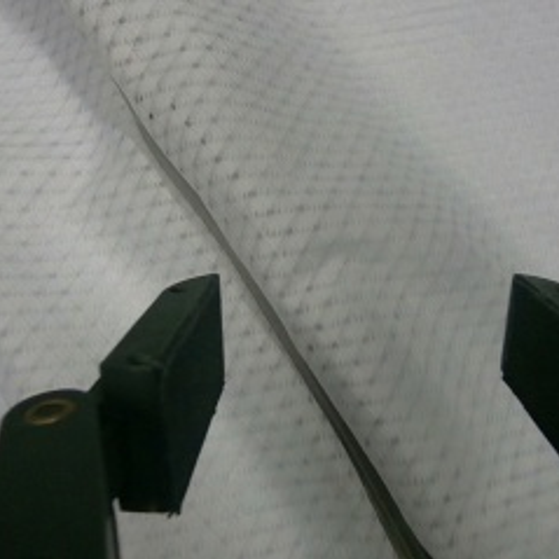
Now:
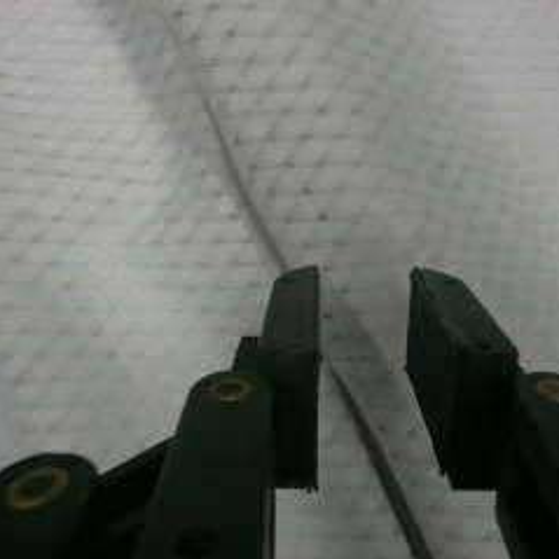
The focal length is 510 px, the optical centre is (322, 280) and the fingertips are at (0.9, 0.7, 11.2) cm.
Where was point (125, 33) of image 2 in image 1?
[42, 35]
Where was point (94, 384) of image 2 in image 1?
[67, 332]
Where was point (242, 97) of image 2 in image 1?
[137, 66]
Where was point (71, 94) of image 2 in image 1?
[4, 87]
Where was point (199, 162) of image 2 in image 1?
[128, 142]
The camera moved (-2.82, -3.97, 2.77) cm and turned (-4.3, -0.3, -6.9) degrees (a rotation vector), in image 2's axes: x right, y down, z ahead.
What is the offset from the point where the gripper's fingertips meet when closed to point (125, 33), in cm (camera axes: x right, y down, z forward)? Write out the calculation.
Match in image 1: (42, 35)
Lens distortion: small
Without the rotation = (42, 35) rotated by (4.3, 0.3, 6.9) degrees = (69, -47)
Shift in y = -47 - 33 = -80 px
Pixels from centre = -47 - 280 = -327 px
Depth = (focal length · move down - pixels from centre · move ahead) / shift = (510 · (-3.97) - (-327) · 2.77) / (-80) = (-2024.7 - (-905.79)) / (-80) = -1118.91 / (-80) = 14.0 cm
Right of the camera = (x - centre x) · depth / focal length = (125 - 322) · 14.0 / 510 = -5.4 cm
Down from the camera = (y - centre y) · depth / focal length = (33 - 280) · 14.0 / 510 = -6.8 cm
From the fingertips = (right, down, depth) - fingertips = (-5.4, -6.8, 14.0) - (0.9, 0.7, 11.2) = (-6.3, -7.5, 2.8) cm
Between the fingers? no
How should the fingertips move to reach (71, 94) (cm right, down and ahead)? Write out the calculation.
Match in image 1: (4, 87)
Lens distortion: small
Without the rotation = (4, 87) rotated by (4.3, 0.3, 6.9) degrees = (25, 4)
Shift in y = 4 - 94 = -90 px
Pixels from centre = 4 - 280 = -276 px
Depth = (focal length · move down - pixels from centre · move ahead) / shift = (510 · (-3.97) - (-276) · 2.77) / (-90) = (-2024.7 - (-764.52)) / (-90) = -1260.18 / (-90) = 14.0 cm
Right of the camera = (x - centre x) · depth / focal length = (71 - 322) · 14.0 / 510 = -6.9 cm
Down from the camera = (y - centre y) · depth / focal length = (94 - 280) · 14.0 / 510 = -5.1 cm
From the fingertips = (right, down, depth) - fingertips = (-6.9, -5.1, 14.0) - (0.9, 0.7, 11.2) = (-7.8, -5.8, 2.8) cm
Between the fingers? no
